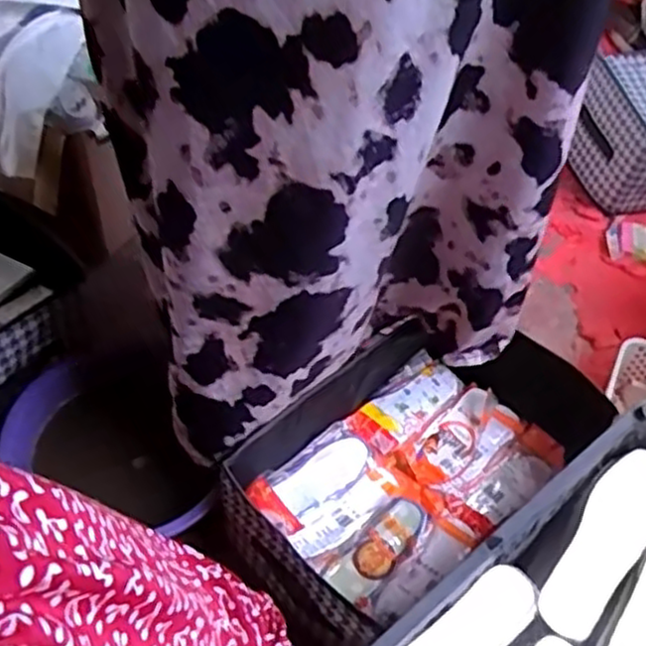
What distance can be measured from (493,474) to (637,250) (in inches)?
24.60

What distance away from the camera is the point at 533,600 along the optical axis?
27.36 inches

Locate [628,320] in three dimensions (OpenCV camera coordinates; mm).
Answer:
(528, -5, 1257)

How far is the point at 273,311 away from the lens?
683mm

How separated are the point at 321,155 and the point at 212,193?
91 millimetres

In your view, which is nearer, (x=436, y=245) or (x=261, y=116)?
(x=261, y=116)

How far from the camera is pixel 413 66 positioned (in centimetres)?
51.4

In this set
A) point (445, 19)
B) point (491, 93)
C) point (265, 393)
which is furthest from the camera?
point (265, 393)

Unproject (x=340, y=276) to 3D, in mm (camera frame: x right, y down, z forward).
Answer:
(17, -42, 673)

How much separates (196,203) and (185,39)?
0.427ft

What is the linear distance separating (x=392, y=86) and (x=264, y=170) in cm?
11.0

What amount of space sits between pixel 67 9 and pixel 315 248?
0.85 m

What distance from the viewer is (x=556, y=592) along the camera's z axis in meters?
0.71

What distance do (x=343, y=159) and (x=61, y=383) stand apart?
2.167ft

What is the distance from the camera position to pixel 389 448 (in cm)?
97.8

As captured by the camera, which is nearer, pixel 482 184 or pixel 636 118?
pixel 482 184

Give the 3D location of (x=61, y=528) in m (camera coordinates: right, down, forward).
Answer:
(-0.077, 0.061, 0.213)

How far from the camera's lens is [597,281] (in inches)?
52.83

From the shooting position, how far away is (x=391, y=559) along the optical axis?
87.4 centimetres

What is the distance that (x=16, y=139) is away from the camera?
1081mm

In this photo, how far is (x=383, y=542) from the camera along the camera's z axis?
885 mm

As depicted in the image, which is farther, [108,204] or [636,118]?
[636,118]

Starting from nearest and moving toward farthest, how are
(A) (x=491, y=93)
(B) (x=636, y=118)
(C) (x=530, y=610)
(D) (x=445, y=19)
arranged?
(D) (x=445, y=19) → (A) (x=491, y=93) → (C) (x=530, y=610) → (B) (x=636, y=118)
